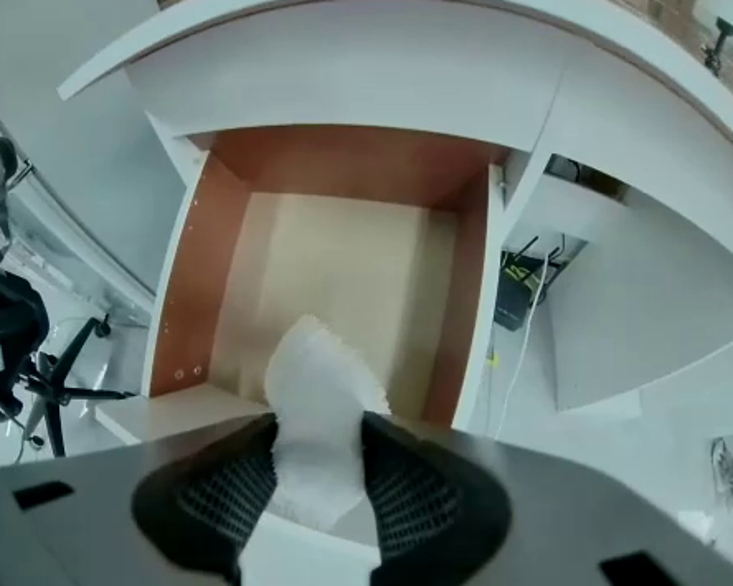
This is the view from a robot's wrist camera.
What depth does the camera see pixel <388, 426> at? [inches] 3.4 inches
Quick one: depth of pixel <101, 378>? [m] 0.752 meters
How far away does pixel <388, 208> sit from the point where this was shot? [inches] 11.3 inches
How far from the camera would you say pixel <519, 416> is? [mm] 670 millimeters
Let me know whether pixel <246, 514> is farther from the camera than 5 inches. no
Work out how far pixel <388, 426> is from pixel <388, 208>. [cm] 25.0 centimeters
